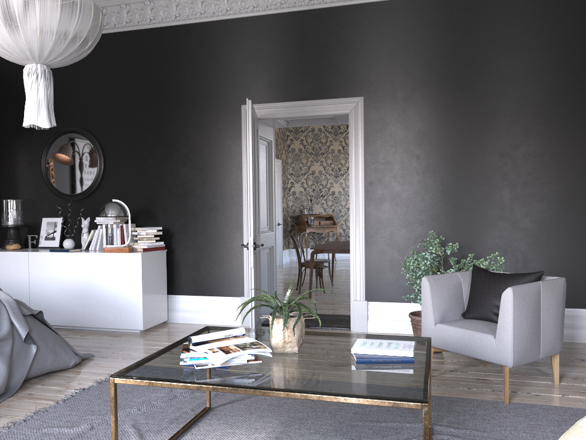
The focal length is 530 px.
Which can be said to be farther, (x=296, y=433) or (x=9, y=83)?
(x=9, y=83)

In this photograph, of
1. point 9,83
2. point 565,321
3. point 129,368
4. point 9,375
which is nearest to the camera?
point 129,368

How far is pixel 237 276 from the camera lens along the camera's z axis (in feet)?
20.2

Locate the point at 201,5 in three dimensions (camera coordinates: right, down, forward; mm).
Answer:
(-1056, -2458, 6142)

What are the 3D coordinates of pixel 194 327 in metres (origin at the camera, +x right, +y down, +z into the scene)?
(-1.13, 1.23, 6.08)

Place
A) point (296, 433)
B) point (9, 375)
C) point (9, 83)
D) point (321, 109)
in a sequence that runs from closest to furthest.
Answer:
point (296, 433)
point (9, 375)
point (321, 109)
point (9, 83)

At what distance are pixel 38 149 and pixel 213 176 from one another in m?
2.47

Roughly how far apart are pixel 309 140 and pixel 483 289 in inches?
400

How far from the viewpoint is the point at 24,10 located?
9.64ft

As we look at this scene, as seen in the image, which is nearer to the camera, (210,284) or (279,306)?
(279,306)

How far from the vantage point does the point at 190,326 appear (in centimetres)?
612

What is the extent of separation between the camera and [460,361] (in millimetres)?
4616

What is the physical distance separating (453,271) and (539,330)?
3.53ft

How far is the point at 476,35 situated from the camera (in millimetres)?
5435

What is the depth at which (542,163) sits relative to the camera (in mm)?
5299

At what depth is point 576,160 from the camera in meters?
5.22

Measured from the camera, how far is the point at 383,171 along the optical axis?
5.71m

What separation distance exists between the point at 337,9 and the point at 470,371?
3912mm

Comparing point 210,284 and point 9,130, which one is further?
point 9,130

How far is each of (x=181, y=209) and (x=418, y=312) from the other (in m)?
2.99

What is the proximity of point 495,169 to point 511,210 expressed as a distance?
1.47 feet

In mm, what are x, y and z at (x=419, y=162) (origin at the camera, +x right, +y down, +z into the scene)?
(1329, -601, 5606)

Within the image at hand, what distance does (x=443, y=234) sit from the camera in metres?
5.56
